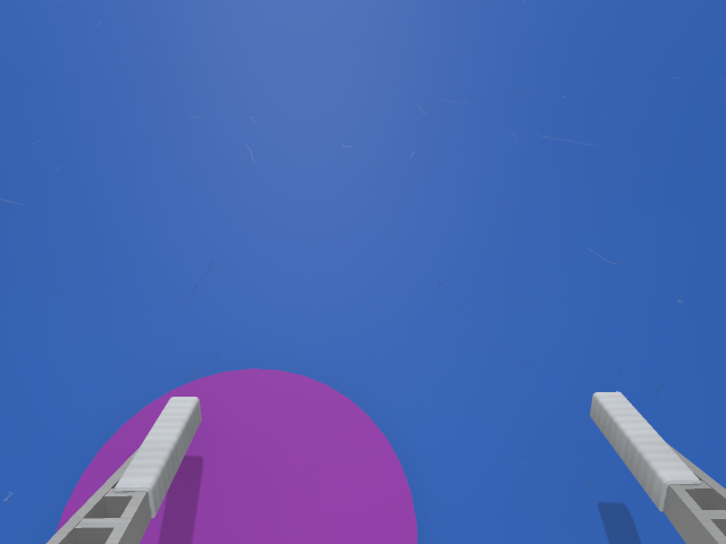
Q: Say the depth of the coaster at (269, 467). No need to be exact.
A: 14 cm
Q: State how much farther from the camera the spot at (58, 47) is than the spot at (718, 257). No need to be exact.
A: 6 cm
Q: What distance separates the spot at (148, 229) from the camera? No need to be exact.
A: 19 cm
